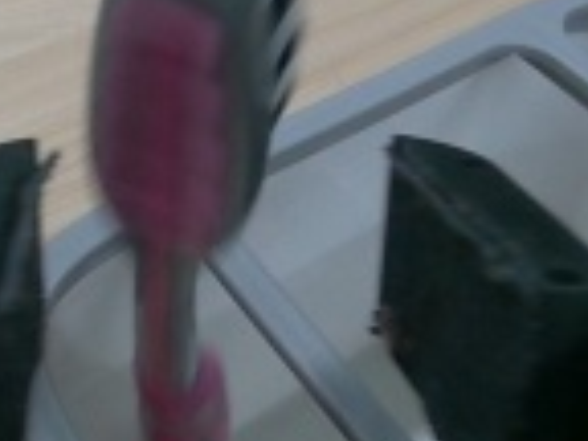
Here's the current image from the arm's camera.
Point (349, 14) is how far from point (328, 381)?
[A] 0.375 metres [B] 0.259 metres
[B]
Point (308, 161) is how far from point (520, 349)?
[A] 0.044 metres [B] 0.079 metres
[B]
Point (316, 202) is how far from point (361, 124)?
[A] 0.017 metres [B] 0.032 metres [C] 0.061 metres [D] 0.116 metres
[A]
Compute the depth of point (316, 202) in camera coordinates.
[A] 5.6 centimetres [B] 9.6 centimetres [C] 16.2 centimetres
[C]
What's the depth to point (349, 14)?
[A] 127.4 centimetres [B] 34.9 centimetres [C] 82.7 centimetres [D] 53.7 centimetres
[B]
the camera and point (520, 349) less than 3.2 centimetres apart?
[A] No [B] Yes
[A]
